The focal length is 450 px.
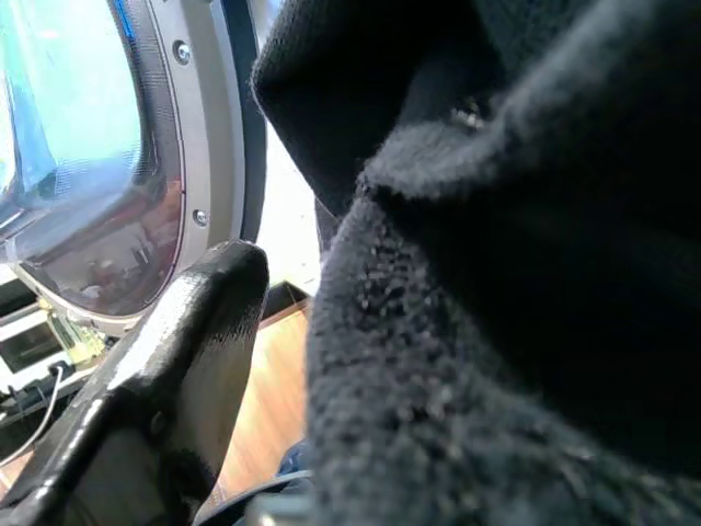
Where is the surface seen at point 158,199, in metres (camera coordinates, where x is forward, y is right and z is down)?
(0.271, -0.118, -0.035)

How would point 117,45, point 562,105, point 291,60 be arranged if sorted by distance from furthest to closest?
point 117,45 → point 291,60 → point 562,105

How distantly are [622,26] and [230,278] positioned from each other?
2.54 inches

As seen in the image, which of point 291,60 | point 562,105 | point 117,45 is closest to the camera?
point 562,105

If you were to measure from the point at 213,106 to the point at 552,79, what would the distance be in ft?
0.717

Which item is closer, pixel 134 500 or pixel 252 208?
pixel 134 500

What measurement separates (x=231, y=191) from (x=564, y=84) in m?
0.240

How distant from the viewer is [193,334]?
0.066 meters

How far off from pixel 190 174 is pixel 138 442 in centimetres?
20.7

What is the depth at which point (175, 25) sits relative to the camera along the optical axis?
0.712 ft

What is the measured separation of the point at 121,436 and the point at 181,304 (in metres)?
0.020

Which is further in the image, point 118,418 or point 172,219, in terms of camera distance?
point 172,219

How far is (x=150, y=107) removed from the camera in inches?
9.56

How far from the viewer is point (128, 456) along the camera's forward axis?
64 mm

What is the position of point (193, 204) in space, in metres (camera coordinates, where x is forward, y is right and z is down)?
(0.258, -0.092, -0.031)

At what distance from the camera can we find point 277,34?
8.7cm

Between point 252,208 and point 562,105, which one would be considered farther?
point 252,208

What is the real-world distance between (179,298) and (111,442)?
22 millimetres

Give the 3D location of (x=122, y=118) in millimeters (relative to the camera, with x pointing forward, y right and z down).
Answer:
(248, -129, -78)

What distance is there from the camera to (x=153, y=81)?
9.15 inches

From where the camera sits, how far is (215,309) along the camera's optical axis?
0.070m

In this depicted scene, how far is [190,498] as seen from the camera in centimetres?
7.1

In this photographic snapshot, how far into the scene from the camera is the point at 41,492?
0.182 ft
